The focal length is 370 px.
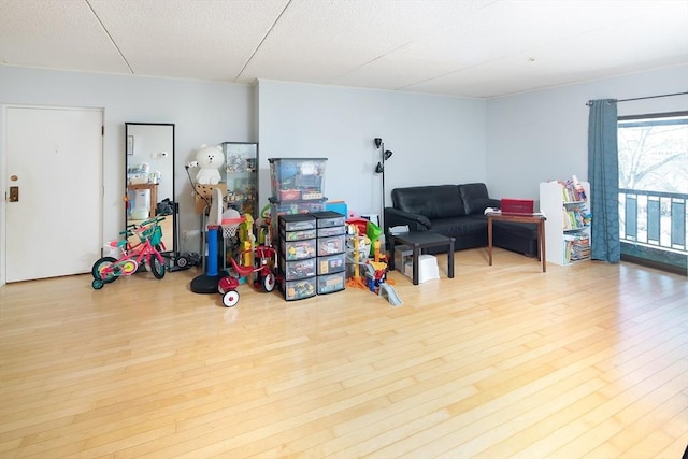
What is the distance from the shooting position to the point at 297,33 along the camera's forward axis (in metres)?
3.03

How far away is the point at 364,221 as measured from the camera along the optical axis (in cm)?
465

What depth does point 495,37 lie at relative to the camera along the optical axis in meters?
3.16

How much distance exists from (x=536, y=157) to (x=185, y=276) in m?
5.23

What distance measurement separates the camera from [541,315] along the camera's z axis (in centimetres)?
321

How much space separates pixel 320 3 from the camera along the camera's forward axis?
247cm

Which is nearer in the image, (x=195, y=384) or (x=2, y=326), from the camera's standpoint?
(x=195, y=384)

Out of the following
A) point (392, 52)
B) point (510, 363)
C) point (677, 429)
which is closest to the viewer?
point (677, 429)

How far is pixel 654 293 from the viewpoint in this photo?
145 inches

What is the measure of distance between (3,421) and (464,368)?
8.50 ft

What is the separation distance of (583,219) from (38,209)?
21.5ft

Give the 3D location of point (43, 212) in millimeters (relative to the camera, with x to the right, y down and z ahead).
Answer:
(-3376, -193, 4176)

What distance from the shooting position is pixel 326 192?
17.1 ft

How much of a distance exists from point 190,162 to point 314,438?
12.3 feet

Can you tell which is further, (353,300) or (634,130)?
(634,130)

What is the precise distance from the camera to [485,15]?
2707 millimetres

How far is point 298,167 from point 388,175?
201cm

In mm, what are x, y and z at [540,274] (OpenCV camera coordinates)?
(2295, 528, 4348)

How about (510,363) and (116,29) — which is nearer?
(510,363)

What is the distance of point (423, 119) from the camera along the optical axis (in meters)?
5.84

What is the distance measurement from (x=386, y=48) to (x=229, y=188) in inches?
96.7

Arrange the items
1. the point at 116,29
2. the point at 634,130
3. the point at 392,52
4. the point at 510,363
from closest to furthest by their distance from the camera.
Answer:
the point at 510,363
the point at 116,29
the point at 392,52
the point at 634,130

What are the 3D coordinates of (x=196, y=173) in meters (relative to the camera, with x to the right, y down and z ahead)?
(-1.88, -0.71, 4.74)
